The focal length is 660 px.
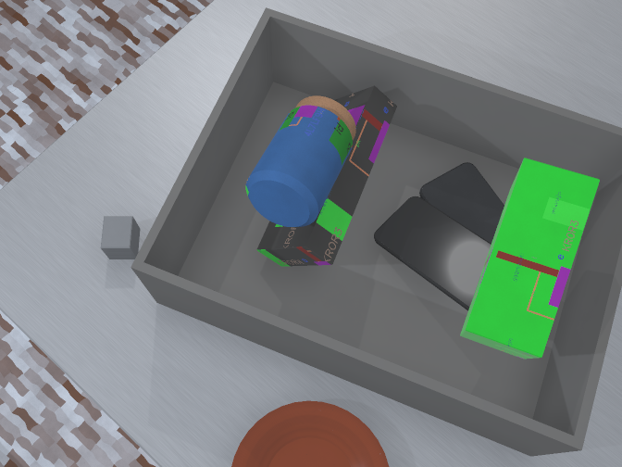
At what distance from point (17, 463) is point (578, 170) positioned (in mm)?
1296

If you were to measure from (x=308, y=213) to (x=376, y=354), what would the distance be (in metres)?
0.183

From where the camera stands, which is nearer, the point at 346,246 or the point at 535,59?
the point at 346,246

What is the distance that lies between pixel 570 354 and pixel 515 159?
22.7 centimetres

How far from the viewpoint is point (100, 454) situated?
56.53 inches

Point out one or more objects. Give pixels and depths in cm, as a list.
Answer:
- box (529, 259): 53.4 cm
- phone (435, 248): 67.8 cm
- jar (302, 162): 56.5 cm
- block (120, 237): 67.1 cm

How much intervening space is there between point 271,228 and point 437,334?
201mm

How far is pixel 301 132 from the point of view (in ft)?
1.922

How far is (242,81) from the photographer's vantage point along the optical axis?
2.174 feet

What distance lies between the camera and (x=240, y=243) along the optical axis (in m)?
0.709

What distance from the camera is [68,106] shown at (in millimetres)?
1740

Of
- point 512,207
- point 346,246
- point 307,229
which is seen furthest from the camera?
point 346,246

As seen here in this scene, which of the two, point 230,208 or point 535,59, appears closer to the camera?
point 230,208

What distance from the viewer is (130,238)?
671 millimetres

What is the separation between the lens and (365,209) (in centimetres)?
72.6

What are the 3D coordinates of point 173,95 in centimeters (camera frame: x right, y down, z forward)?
(-16.1, -16.1, 77.4)

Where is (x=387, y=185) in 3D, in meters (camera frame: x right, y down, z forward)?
(0.084, -0.053, 0.737)

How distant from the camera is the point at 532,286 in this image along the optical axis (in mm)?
530
